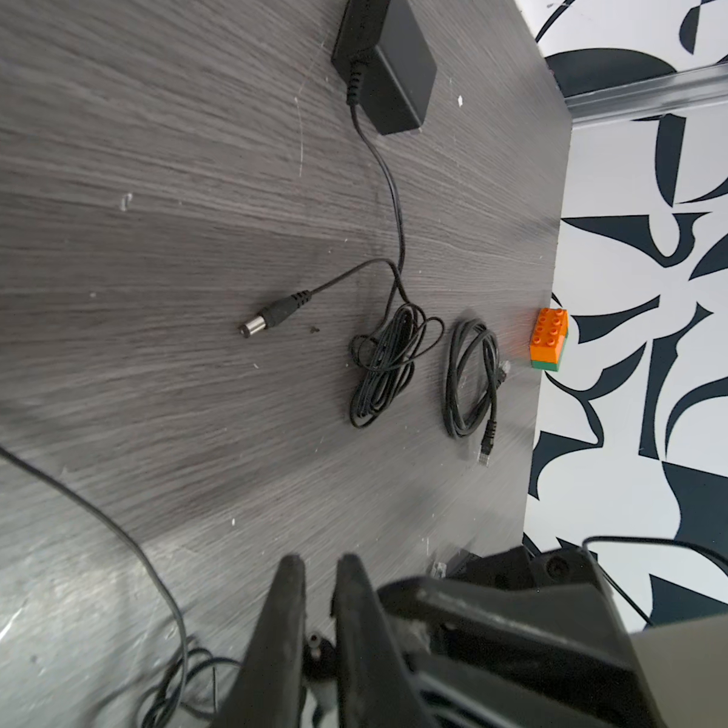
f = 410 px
[INFO] pre-approach gripper alignment for the black power adapter at (381, 47): Right by 30 millimetres / up by 117 millimetres.
[INFO] pre-approach gripper alignment for the plug at (284, 307): Left by 11 millimetres / up by 25 millimetres.
[INFO] range to the black power adapter at (381, 47): 173 millimetres.
[INFO] the plug at (284, 307) along-axis offset from fingertips: 100 millimetres.
